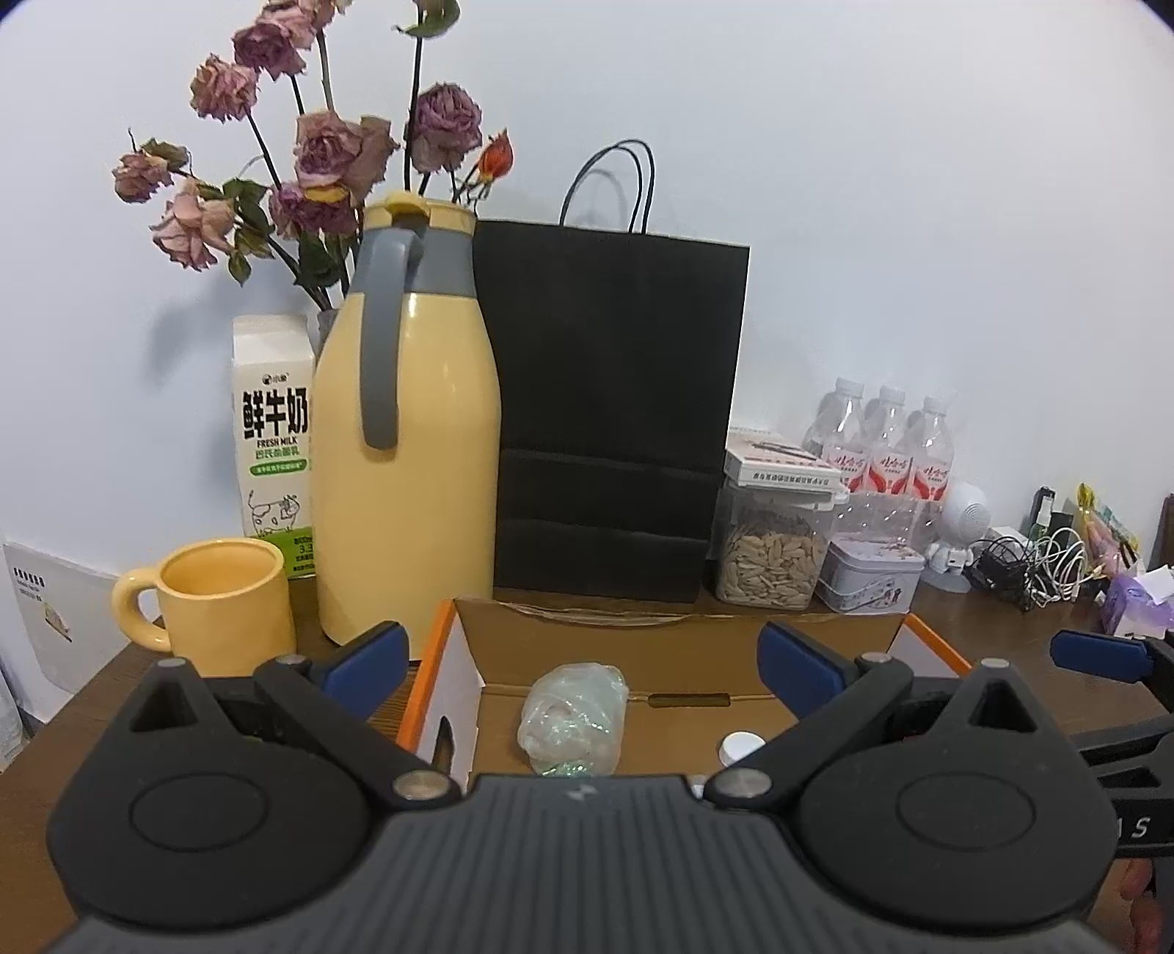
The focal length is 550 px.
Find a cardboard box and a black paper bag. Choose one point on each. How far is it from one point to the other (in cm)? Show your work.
Cardboard box: pixel (690, 671), depth: about 34.5 cm
Black paper bag: pixel (613, 332), depth: about 44.7 cm
Difference across the image: about 25.7 cm
Depth difference = 44.7 - 34.5 = 10.2 cm
Total distance = sqrt(difference across the image^2 + depth difference^2) = sqrt(25.7^2 + 10.2^2) = 27.7 cm
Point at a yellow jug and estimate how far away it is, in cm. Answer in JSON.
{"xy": [389, 372], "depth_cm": 27.4}
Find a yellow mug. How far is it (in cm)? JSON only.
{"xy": [230, 604], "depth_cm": 27.0}
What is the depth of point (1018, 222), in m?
0.50
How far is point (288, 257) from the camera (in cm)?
39.9
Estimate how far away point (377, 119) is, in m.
0.31
